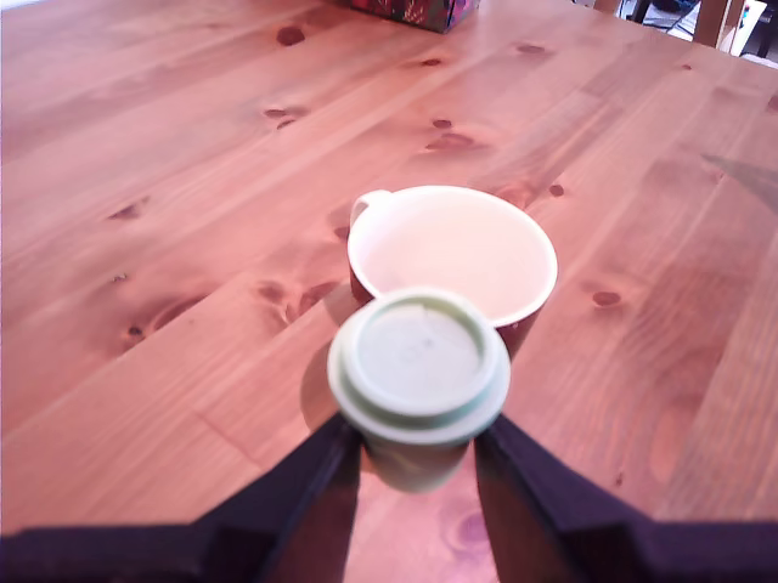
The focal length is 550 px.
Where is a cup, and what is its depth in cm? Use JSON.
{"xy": [499, 261], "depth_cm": 24.5}
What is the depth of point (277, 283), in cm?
30.4
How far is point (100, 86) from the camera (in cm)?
42.9
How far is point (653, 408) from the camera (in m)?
0.266
